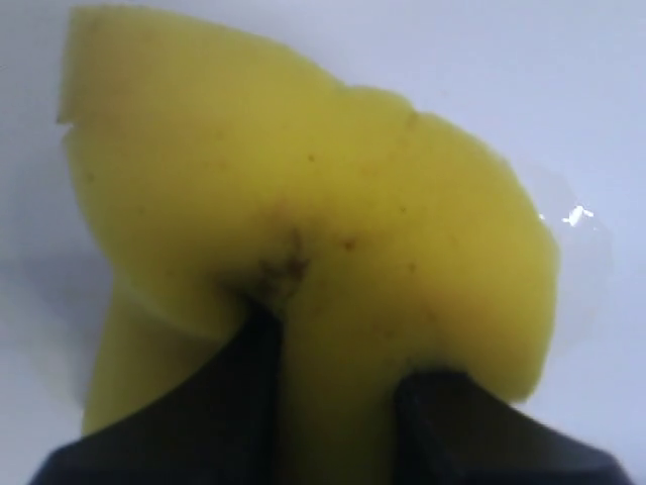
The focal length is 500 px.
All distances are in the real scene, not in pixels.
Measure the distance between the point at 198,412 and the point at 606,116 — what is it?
122 millimetres

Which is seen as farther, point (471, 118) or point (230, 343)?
point (471, 118)

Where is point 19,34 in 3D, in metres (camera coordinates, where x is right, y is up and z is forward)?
(-0.075, 0.046, 0.124)

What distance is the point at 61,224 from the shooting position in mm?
123

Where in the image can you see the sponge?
(304, 182)

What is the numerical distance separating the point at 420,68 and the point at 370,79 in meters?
0.013

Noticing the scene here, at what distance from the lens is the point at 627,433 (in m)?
0.126

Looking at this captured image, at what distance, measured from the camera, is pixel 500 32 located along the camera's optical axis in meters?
0.130

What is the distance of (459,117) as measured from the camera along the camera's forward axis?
0.420 ft

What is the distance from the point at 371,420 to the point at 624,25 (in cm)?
11.9

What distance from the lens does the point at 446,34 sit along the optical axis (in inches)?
5.09

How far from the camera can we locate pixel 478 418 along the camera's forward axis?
67mm

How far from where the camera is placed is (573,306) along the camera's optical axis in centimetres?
12.7

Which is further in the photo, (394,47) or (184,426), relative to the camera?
(394,47)

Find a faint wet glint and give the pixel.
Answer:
(577, 216)

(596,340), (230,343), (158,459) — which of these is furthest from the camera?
(596,340)

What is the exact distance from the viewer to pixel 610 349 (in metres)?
0.127

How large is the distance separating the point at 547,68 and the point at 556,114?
12mm

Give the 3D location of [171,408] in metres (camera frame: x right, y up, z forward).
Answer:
(-0.021, -0.026, 0.069)
